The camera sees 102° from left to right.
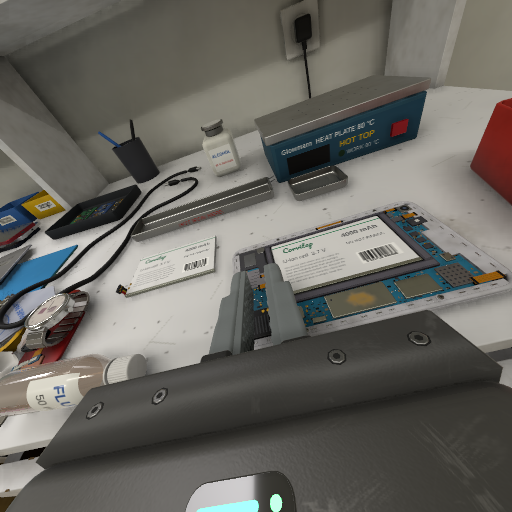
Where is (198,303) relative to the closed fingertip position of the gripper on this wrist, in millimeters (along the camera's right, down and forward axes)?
(-57, 28, 45)

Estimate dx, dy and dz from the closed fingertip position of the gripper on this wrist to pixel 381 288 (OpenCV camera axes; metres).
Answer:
(0.089, 0.006, -0.004)

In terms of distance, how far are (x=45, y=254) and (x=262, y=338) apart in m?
0.477

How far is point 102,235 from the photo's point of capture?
1.183 feet

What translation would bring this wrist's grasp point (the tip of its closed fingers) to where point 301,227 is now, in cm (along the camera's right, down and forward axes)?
(5.0, -4.9, 8.0)

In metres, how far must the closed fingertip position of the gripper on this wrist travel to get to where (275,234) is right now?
0.097

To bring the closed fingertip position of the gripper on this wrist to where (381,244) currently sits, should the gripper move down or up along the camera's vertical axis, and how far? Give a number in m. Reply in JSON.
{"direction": "up", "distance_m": 0.027}

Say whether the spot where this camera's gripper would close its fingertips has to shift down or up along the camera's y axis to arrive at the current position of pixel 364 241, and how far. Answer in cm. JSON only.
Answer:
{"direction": "up", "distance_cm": 3.0}

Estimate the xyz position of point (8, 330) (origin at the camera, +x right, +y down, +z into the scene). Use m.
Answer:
(-0.278, 0.084, 0.230)

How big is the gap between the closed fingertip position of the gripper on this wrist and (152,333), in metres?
0.116

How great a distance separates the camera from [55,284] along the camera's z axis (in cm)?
30.0

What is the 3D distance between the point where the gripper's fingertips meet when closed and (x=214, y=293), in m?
0.067

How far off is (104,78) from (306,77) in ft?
1.656

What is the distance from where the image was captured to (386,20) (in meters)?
0.487

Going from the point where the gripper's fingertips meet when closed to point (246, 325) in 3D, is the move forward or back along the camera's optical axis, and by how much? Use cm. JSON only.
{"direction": "back", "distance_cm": 5.0}

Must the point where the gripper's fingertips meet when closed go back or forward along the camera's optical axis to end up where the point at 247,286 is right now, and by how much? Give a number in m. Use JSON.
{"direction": "back", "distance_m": 0.018}

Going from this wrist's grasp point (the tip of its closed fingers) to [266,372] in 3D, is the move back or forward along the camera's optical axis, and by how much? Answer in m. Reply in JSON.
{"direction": "back", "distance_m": 0.096}

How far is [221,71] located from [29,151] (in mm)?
470

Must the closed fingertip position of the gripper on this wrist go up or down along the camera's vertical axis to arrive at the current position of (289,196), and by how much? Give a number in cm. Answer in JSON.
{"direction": "up", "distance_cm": 10.0}

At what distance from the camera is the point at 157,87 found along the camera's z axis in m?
0.520
